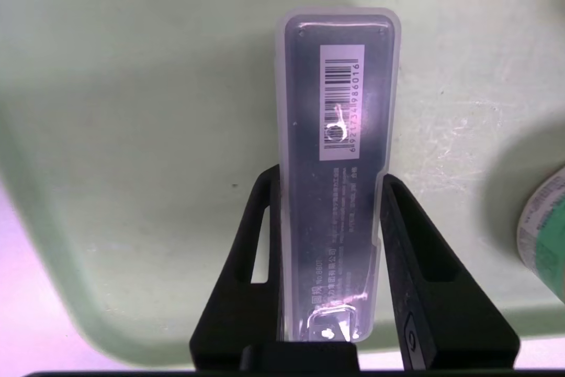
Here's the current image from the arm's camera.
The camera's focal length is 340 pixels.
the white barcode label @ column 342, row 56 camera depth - 12 cm.
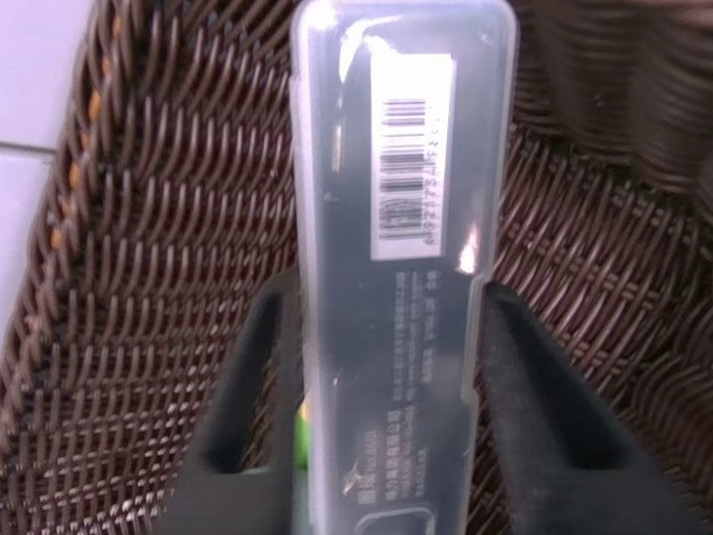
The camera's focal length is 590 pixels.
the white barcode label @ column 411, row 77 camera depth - 12 cm.
